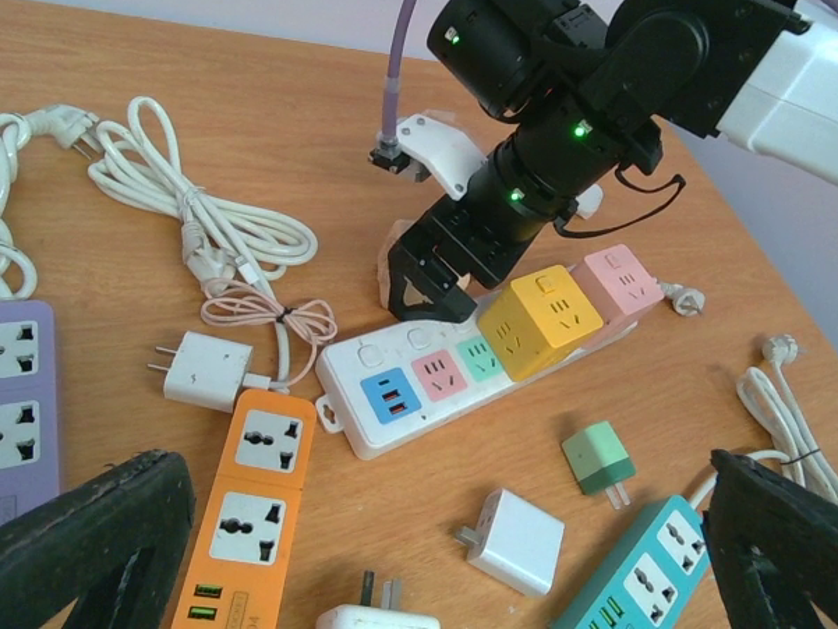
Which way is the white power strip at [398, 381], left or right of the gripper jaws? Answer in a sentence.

It's left for the white power strip at [398, 381].

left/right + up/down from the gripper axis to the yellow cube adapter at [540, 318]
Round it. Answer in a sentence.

You'd move 6 centimetres right and 11 centimetres down.

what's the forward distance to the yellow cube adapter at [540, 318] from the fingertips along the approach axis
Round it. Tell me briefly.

27 centimetres.

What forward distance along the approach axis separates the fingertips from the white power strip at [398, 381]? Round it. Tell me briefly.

24 centimetres in the pointing direction.

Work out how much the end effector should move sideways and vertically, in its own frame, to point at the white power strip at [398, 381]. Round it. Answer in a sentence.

Move the gripper 3 centimetres left and 15 centimetres down.

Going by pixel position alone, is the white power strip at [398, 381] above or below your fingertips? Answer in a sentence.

The white power strip at [398, 381] appears above the fingertips in the shot.

